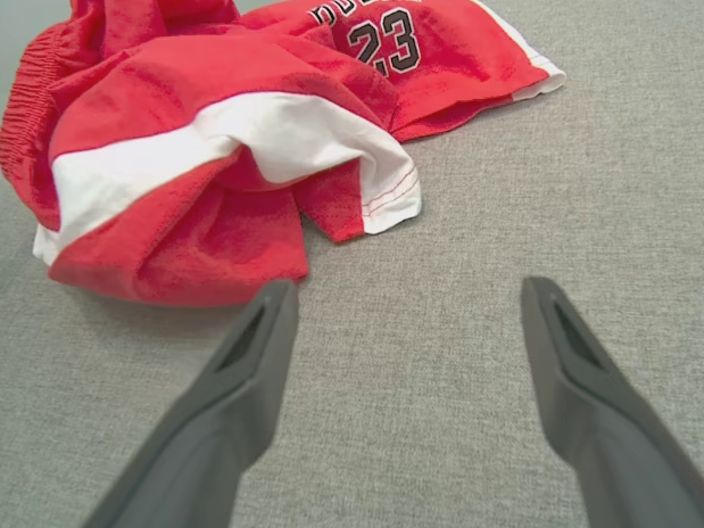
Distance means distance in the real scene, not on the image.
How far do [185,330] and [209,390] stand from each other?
0.167 meters

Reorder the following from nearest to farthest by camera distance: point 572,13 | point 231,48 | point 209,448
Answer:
point 209,448
point 231,48
point 572,13

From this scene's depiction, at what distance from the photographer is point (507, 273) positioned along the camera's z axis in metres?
0.214

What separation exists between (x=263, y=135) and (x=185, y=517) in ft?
0.532

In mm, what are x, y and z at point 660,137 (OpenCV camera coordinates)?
(137, -56, 239)

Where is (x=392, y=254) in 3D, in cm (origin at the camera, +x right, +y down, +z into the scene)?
(1.7, -0.4, 23.5)

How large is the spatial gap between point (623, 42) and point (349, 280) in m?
0.208

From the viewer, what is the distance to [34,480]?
22.3 cm

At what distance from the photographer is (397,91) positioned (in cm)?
28.8

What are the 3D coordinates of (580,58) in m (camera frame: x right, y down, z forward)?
(0.124, -0.112, 0.295)

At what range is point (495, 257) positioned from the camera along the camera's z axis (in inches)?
8.69

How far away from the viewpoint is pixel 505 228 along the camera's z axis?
0.749 ft

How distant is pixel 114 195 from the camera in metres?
0.201

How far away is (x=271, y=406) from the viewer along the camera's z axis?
0.289ft

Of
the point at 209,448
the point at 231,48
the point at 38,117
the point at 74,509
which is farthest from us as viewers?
the point at 38,117

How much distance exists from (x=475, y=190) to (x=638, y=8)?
0.188 meters

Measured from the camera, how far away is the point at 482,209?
0.781ft

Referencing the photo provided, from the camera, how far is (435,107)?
274 mm

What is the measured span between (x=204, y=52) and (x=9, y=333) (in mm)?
161

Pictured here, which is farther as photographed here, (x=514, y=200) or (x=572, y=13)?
(x=572, y=13)

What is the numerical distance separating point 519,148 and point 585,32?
0.377ft

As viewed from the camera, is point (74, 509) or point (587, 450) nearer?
point (587, 450)
